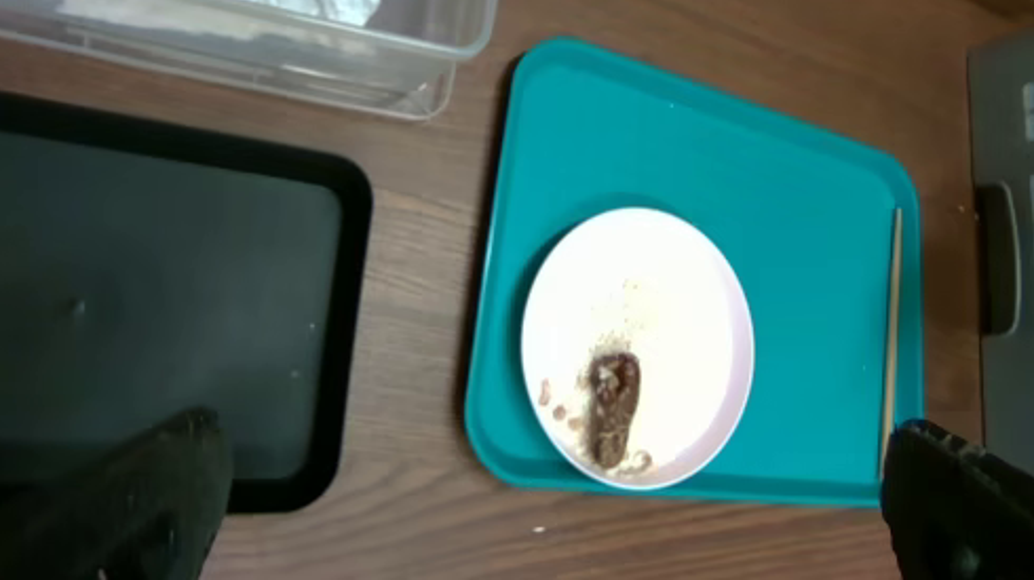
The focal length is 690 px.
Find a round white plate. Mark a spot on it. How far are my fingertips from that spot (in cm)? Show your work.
Where the fingertips would meet: at (552, 444), depth ≈ 9.5 cm
Round white plate: at (638, 294), depth ≈ 48.1 cm
Ahead = object depth - fingertip depth = 48.1 - 9.5 = 38.6 cm
Right of the fingertips ≈ 5.6 cm
Down from the fingertips ≈ 3.1 cm
Distance = sqrt(ahead^2 + right^2 + down^2) = sqrt(38.6^2 + 5.6^2 + 3.1^2) = 39.1 cm
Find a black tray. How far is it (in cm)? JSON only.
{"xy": [123, 254], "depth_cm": 35.6}
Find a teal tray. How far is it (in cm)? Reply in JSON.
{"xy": [625, 136], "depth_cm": 51.2}
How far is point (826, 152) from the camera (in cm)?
60.3
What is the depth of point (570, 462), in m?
0.425
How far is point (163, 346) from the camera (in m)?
0.356
